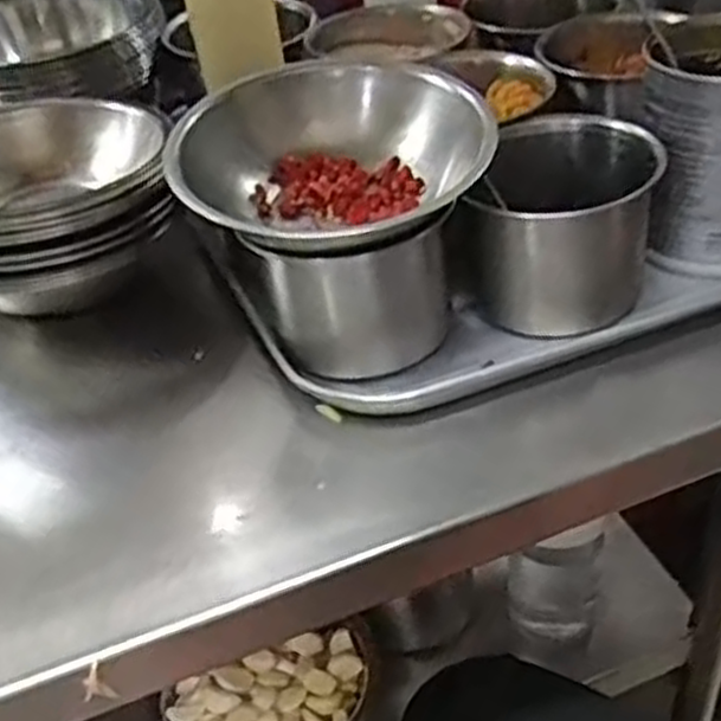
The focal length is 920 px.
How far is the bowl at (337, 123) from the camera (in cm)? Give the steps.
Edge pixels: (163, 151), (497, 149)
Real span ≈ 17.6 cm
Span in pixels = √((497 - 163)² + (151 - 149)²) = 334 px
Distance from the camera = focal length × real span / span in pixels = 920 × 17.6 / 334 = 48.5 cm
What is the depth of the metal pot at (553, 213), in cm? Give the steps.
Edge pixels: (564, 114), (564, 338)
Real span ≈ 13.1 cm
Span in pixels = 338 - 114 = 224 px
Distance from the camera = focal length × real span / span in pixels = 920 × 13.1 / 224 = 53.8 cm
